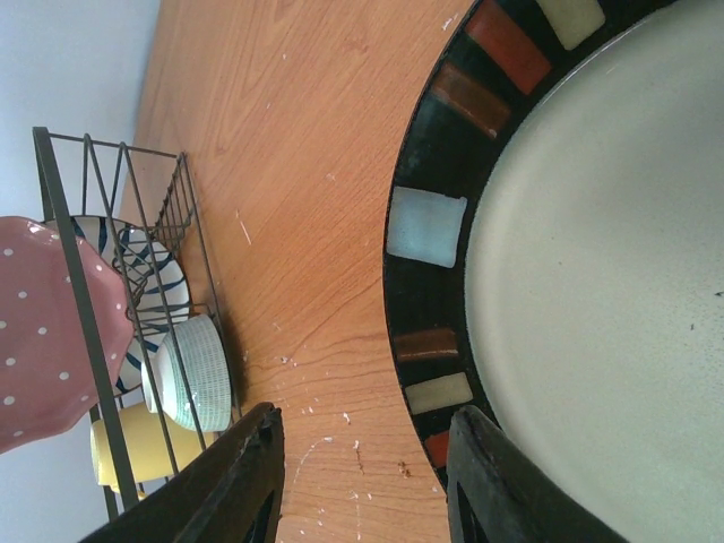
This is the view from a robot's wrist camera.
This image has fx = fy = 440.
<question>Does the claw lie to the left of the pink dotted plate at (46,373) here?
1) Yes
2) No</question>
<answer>2</answer>
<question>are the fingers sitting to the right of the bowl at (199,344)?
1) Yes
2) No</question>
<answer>1</answer>
